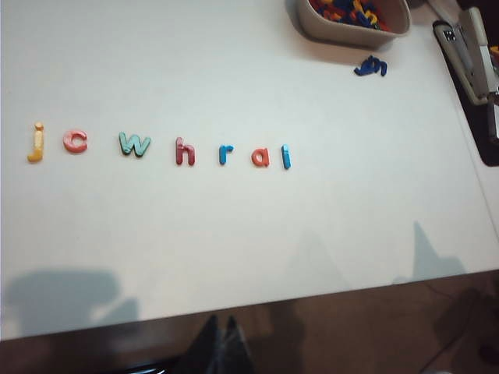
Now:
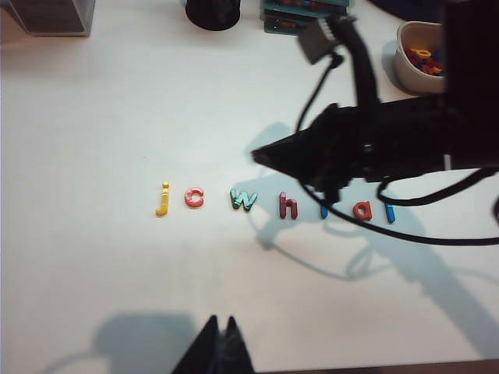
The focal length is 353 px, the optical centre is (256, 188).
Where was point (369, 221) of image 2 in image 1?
[267, 168]
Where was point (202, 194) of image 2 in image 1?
[85, 138]
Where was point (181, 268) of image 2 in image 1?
[61, 220]
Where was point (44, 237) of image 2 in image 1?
out of view
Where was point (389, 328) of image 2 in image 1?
[281, 267]
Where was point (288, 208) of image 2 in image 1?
[184, 154]
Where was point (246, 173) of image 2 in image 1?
[136, 116]
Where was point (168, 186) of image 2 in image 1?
[42, 128]
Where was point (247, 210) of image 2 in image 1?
[139, 156]
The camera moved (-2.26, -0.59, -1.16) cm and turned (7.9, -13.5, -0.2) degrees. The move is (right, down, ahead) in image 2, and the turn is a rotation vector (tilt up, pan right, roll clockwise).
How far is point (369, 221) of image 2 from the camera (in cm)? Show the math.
In image 1: (267, 168)
Lens distortion: small
Corrected for the turn = (267, 168) rotated by (-7.9, 13.5, 0.2) degrees = (353, 217)
Disparity in x = 353 − 369 = -16 px
Pixels from centre = 353 − 256 = 97 px
Depth = (focal length × move right − pixels from centre × move ahead) ÷ disparity = (353 × (-2.26) − 97 × (-1.16)) ÷ (-16) = (-797.78 − (-112.52)) ÷ (-16) = -685.26 ÷ (-16) = 42.8 cm
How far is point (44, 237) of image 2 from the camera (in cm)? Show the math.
In image 1: out of view, so can't triangulate
Depth by eye ≈ 37.5 cm
